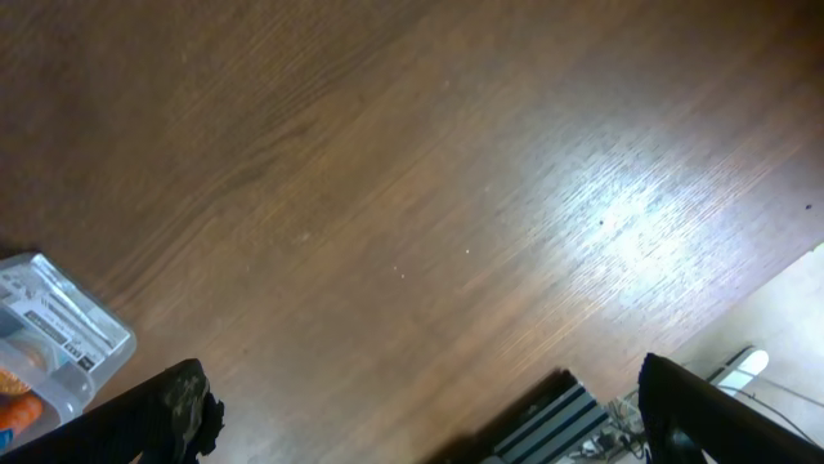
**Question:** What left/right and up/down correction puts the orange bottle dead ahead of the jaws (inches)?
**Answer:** 13.1 inches to the left / 8.6 inches down

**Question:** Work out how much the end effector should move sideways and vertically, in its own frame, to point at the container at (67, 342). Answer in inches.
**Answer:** 9.5 inches to the left / 4.7 inches down

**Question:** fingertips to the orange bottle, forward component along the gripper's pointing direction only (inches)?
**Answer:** 7.3 inches

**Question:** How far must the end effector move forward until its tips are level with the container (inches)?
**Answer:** 6.2 inches

